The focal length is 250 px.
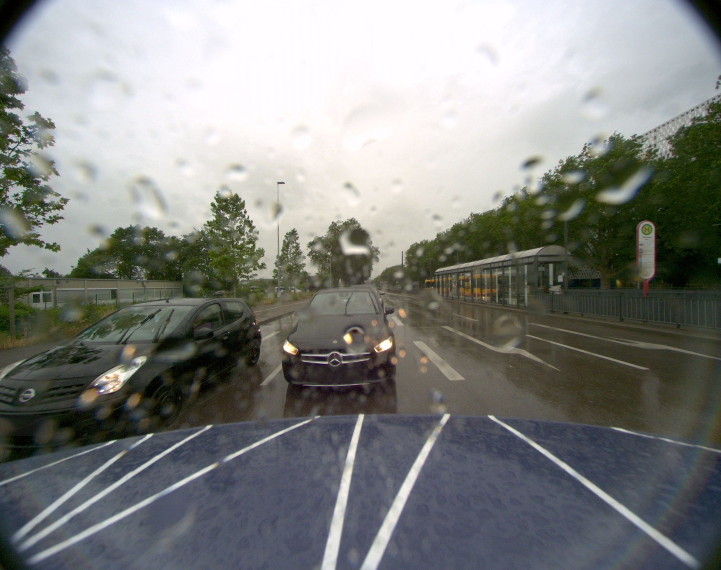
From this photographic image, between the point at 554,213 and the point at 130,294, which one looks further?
the point at 130,294

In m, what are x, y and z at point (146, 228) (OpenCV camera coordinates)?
(-48.55, -13.38, 57.09)

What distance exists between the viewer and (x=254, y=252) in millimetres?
20327

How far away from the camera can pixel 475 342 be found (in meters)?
7.17

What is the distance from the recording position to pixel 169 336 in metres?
4.17

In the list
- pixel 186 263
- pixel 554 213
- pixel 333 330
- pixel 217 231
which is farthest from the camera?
pixel 186 263

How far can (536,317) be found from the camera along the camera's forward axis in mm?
11152

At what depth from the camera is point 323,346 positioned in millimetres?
3589

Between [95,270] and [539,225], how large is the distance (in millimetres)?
87212

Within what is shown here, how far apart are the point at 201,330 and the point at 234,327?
3.05ft

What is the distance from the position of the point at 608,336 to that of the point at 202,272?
64.3m

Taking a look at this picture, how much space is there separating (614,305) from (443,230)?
6295cm

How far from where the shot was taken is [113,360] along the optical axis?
2.87 metres

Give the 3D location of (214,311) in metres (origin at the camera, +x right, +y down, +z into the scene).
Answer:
(-2.54, 0.41, 4.35)

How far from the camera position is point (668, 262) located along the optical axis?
37442 millimetres

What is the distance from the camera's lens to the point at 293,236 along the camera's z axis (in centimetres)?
3047

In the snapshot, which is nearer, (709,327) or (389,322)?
(389,322)

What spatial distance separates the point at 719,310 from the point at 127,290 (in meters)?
60.1

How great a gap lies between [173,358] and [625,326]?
11637 millimetres

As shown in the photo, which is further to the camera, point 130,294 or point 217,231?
point 130,294

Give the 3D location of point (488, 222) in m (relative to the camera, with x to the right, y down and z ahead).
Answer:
(21.58, -11.05, 42.99)

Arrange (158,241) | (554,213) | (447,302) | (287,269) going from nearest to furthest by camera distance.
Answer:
1. (447,302)
2. (287,269)
3. (554,213)
4. (158,241)

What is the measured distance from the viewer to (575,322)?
9.19 m
